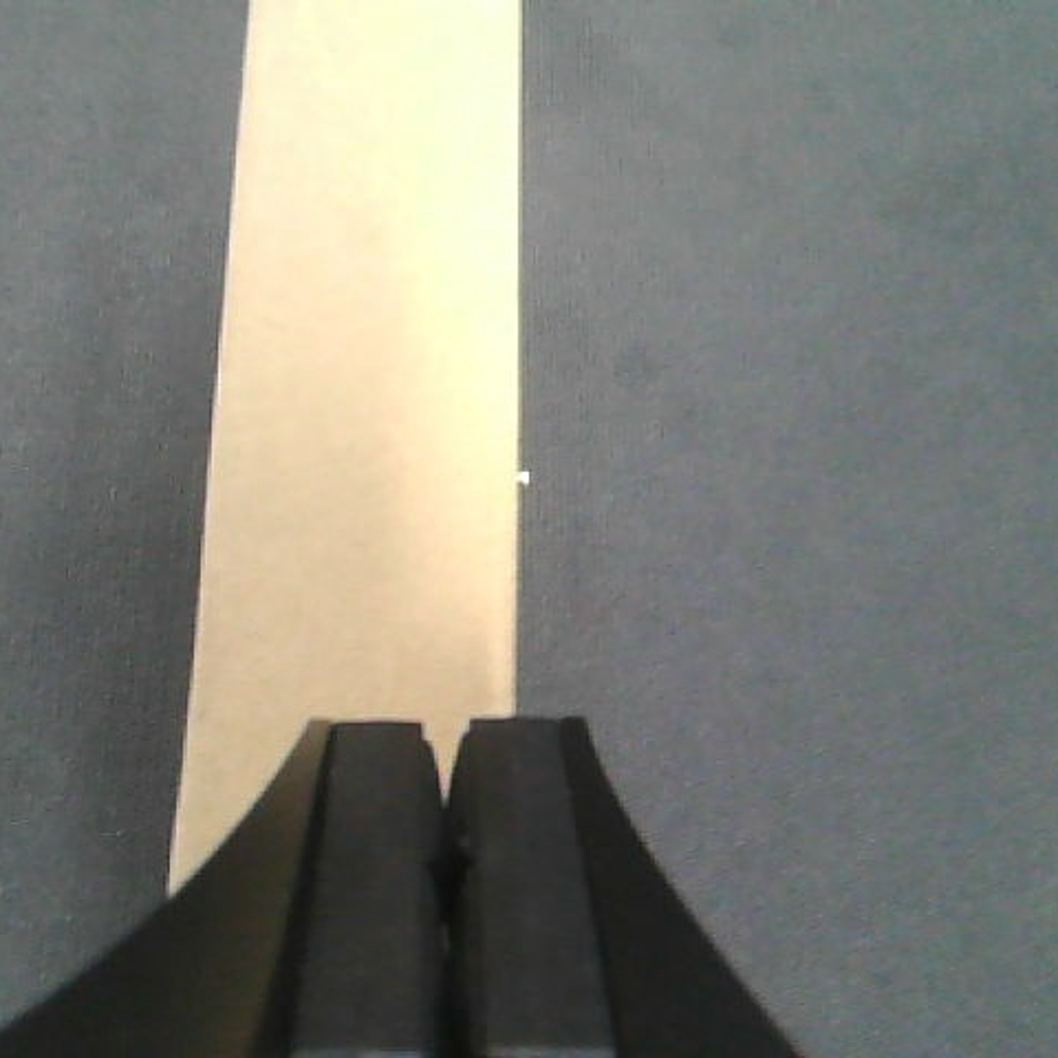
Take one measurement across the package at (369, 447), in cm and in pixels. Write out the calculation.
Real span ≈ 5.1 cm
Endpoints: (212, 433), (519, 462)
Apparent span = √((519 - 212)² + (462 - 433)²) = 308 px
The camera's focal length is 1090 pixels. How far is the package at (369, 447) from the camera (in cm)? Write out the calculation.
Depth = focal length · real span / apparent span = 1090 · 5.1 / 308 = 18.0 cm
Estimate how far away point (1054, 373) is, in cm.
37.5
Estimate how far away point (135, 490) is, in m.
0.343
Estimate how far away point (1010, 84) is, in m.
0.409
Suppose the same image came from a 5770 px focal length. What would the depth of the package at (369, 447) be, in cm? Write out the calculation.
Depth = focal length · real span / apparent span = 5770 · 5.1 / 308 = 95.5 cm
